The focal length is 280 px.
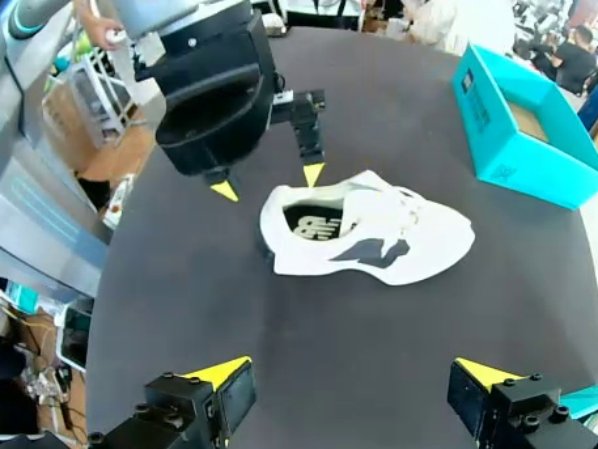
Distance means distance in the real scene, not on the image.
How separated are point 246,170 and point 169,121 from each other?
311 millimetres

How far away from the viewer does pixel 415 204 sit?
0.32m

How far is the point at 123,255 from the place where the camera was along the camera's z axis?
40.0cm

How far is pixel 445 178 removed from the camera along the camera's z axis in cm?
43.7

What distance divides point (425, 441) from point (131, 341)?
0.44 meters

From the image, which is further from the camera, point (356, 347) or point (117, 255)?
point (117, 255)

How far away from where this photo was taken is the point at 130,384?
0.30 metres

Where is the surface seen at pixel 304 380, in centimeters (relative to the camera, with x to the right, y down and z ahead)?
(0.0, 19.1, 30.3)

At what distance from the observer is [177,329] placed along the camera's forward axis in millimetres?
341

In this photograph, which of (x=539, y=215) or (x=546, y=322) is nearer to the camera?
(x=546, y=322)

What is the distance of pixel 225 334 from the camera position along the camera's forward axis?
33.5 centimetres

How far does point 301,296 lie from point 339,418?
16.7 centimetres

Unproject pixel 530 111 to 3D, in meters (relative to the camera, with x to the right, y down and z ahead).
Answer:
(0.652, -0.376, 0.555)

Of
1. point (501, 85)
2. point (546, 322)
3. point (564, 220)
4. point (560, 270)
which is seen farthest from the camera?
point (501, 85)

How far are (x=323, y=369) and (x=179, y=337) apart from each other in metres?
0.20

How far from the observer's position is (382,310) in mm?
337

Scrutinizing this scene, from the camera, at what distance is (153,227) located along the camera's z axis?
0.42 meters

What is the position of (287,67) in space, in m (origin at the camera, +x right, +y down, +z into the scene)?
(-0.047, -0.398, 0.619)

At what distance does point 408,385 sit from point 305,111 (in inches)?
13.10

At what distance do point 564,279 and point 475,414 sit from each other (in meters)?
0.51

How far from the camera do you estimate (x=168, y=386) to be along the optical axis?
0.07 metres

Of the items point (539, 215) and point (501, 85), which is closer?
point (539, 215)

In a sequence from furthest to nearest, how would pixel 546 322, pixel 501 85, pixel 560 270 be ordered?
pixel 501 85 → pixel 560 270 → pixel 546 322
